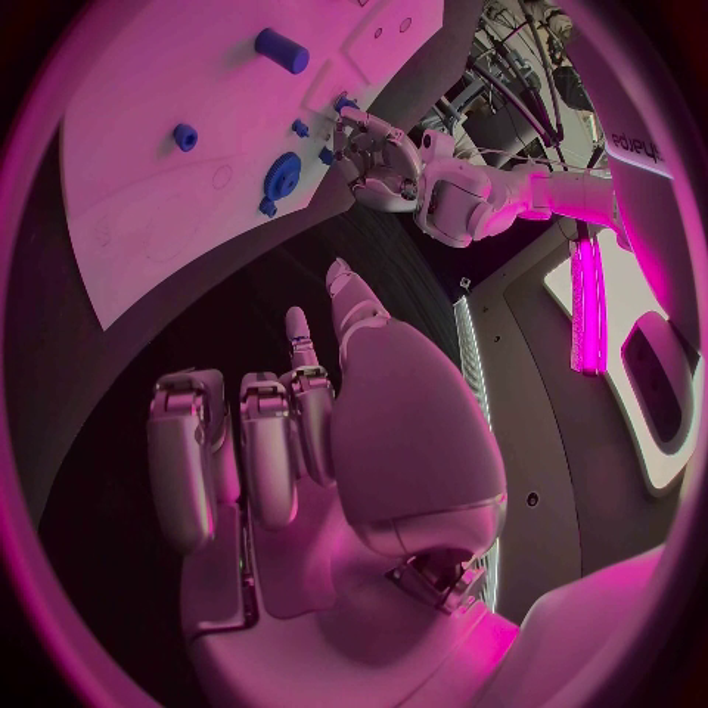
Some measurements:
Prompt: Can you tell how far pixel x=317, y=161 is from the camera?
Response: 10.8 inches

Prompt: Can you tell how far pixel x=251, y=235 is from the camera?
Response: 11.7 inches

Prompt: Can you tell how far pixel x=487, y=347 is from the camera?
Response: 66.6 inches

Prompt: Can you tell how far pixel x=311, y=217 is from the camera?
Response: 18.8 inches

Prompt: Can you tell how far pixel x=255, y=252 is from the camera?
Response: 13.8 inches

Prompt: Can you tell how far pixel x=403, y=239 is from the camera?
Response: 87.5 inches

